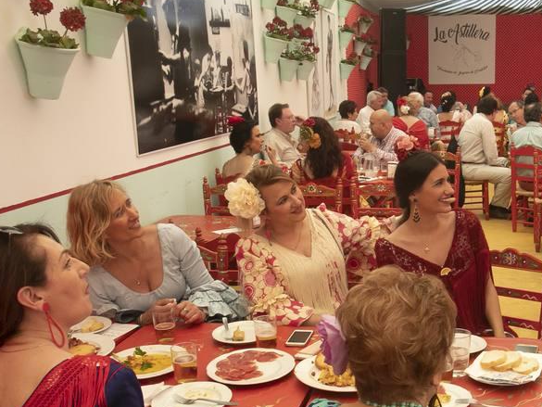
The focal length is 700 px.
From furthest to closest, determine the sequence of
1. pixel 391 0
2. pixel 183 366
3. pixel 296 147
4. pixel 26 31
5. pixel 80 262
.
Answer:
pixel 391 0, pixel 296 147, pixel 26 31, pixel 183 366, pixel 80 262

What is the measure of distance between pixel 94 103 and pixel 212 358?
2.54 metres

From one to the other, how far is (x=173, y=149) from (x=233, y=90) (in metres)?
1.41

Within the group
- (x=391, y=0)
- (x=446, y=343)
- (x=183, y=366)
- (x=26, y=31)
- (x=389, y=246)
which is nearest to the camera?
(x=446, y=343)

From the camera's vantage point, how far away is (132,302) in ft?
10.3

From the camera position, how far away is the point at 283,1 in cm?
817

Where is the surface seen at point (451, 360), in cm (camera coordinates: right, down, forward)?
(57, 50, 214)

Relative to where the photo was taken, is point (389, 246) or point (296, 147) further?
point (296, 147)

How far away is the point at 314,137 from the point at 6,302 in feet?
11.2

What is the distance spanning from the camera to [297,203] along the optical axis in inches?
126

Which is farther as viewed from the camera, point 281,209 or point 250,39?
point 250,39

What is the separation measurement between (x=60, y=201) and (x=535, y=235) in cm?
467

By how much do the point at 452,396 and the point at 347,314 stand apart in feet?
2.20

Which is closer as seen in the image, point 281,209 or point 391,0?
point 281,209

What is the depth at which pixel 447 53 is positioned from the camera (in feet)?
55.5

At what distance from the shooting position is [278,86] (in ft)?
27.4

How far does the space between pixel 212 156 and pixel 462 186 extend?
3078 mm

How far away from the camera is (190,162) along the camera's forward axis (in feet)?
19.7

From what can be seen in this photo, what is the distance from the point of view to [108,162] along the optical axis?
4794 mm

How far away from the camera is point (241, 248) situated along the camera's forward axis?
3.20m

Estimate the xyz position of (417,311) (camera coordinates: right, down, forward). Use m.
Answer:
(0.31, 0.23, 1.45)

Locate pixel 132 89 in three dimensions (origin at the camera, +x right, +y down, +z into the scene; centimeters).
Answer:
(-89, -75, 510)

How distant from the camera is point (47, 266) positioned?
182 centimetres
